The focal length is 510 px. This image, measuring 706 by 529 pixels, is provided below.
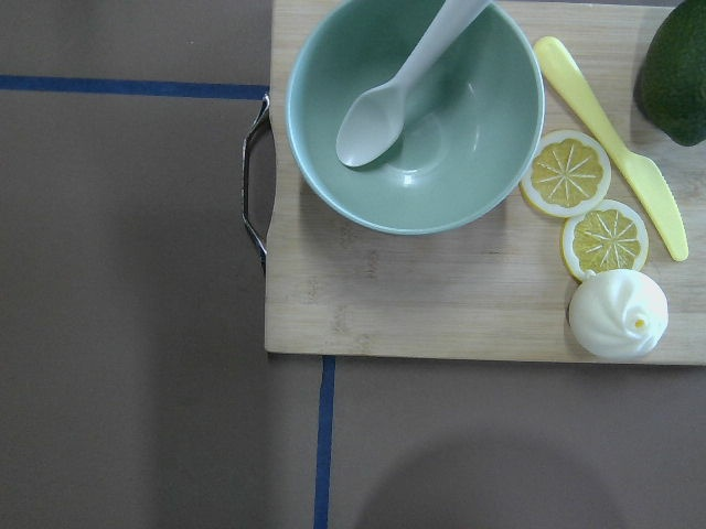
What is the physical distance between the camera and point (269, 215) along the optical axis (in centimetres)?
35.3

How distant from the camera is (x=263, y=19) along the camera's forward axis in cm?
34.8

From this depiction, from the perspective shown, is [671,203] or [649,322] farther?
[671,203]

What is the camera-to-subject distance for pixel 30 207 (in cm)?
35.4

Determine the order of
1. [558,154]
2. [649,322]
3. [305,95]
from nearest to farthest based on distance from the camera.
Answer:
[305,95]
[649,322]
[558,154]

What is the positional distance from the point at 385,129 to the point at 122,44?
0.196 metres

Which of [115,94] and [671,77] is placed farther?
[115,94]

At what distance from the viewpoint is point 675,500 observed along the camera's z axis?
14.05 inches

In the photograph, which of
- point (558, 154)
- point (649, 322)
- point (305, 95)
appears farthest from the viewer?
point (558, 154)

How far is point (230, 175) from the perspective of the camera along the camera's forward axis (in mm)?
352

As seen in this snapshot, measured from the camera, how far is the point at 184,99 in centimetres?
35.1

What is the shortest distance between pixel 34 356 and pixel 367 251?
24.5 centimetres

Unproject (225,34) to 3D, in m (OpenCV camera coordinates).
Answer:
(-0.088, -0.156, 0.349)

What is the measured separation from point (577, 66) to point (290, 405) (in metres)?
0.303

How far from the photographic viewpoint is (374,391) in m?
0.356

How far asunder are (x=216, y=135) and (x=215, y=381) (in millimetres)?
172

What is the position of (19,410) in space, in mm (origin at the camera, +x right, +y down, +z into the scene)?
(-236, 104, 358)

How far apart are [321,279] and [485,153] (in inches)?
5.23

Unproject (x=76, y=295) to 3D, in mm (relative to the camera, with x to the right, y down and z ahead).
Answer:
(-194, 23, 356)

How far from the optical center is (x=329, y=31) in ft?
0.911

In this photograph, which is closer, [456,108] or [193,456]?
[456,108]

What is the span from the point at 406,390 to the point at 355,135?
177mm

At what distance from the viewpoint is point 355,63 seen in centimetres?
30.6
